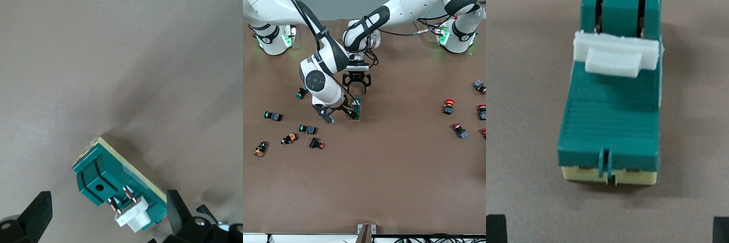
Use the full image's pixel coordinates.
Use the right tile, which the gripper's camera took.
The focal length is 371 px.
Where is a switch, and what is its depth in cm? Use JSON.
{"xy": [613, 105], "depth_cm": 16.7}
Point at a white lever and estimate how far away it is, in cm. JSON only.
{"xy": [615, 52], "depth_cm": 16.1}
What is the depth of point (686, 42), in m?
0.238
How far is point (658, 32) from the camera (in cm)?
18.3
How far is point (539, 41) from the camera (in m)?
0.237
